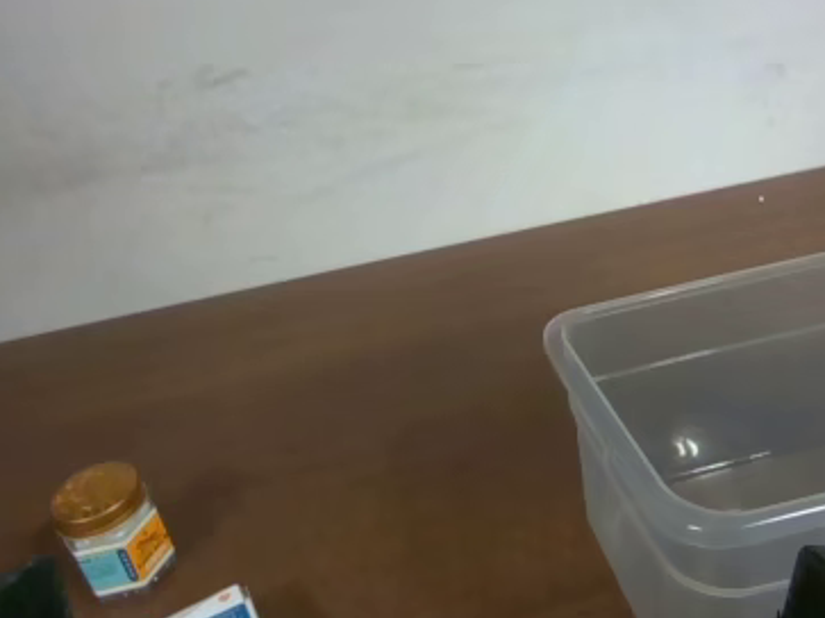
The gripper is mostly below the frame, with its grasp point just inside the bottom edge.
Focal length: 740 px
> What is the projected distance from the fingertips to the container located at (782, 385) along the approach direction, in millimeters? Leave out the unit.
218
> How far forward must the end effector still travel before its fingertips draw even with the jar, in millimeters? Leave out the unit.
175
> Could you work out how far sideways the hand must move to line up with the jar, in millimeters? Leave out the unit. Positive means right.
-140
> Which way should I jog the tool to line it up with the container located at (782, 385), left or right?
right
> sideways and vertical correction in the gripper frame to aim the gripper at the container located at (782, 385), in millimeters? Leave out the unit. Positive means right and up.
(158, -98)
